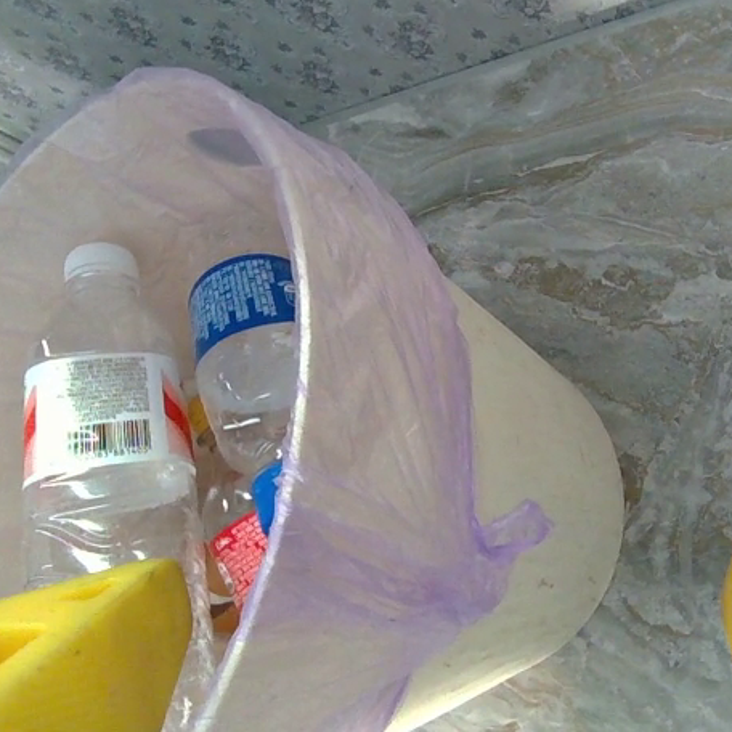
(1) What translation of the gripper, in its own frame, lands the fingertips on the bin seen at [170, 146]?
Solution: 115 mm left, 37 mm up, 197 mm forward
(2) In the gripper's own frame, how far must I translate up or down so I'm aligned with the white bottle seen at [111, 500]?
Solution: 81 mm down
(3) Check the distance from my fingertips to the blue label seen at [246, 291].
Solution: roughly 188 mm
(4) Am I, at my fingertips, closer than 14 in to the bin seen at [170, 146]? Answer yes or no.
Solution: Yes
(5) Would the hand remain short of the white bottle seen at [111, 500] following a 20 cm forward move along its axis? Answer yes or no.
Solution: No
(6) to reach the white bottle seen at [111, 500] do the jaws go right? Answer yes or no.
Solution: No
